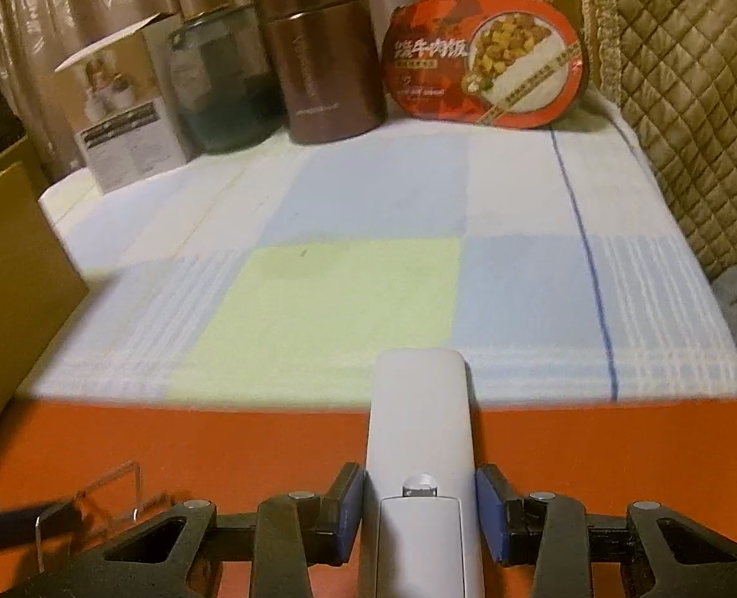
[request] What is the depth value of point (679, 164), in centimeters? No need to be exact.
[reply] About 44 centimeters.
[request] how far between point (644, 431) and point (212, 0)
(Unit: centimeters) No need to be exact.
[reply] About 148 centimeters.
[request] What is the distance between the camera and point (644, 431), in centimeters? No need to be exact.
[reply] About 17 centimeters.
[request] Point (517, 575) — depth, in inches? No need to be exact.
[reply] About 5 inches.
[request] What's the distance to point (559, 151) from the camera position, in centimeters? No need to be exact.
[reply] About 36 centimeters.
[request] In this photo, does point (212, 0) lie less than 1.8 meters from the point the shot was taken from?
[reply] Yep.
